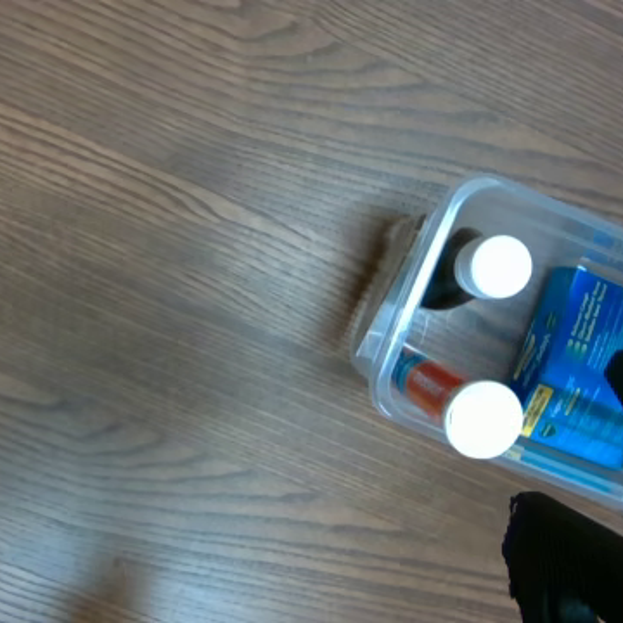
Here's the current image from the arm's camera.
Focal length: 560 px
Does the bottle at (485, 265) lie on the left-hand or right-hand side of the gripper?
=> right
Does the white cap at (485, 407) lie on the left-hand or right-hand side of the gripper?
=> right
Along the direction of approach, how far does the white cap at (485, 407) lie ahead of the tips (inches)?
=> 5.0
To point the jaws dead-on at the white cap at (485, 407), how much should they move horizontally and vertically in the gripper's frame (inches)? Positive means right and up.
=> (4.2, -2.7)
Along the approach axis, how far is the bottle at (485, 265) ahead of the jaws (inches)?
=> 6.8
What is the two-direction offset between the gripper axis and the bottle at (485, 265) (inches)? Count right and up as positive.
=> (4.6, -0.9)
